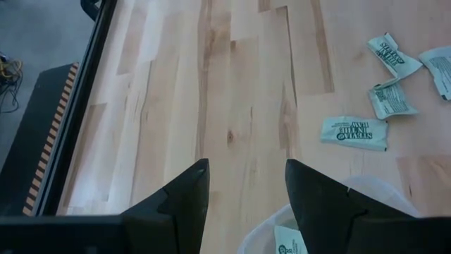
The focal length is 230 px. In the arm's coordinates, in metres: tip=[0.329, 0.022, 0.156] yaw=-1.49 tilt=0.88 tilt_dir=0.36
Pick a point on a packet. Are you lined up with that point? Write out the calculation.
Packet: pixel (288, 241)
Where the gripper would land if lowered vertically: (284, 211)
Gap right in the picture ≈ 0.003 m
Gap up in the picture ≈ -0.028 m
Picture right, in the arm's axes = (cos(yaw), sin(yaw)) = (cos(-1.49), sin(-1.49)) = (0.081, -0.997)
Picture up, in the arm's axes = (-sin(yaw), cos(yaw)) = (0.997, 0.081)
Move = gap right × picture right + gap up × picture up = 0.003 × (0.081, -0.997) + (-0.028) × (0.997, 0.081) = (-0.028, -0.005) m
New position = tip + move = (0.329, 0.022) + (-0.028, -0.005) = (0.301, 0.017) m
Length of the move = √((-0.028)² + (-0.005)²) = 0.028 m
Lined up (within 0.02 m)? 0.028 ≥ 0.02, so no
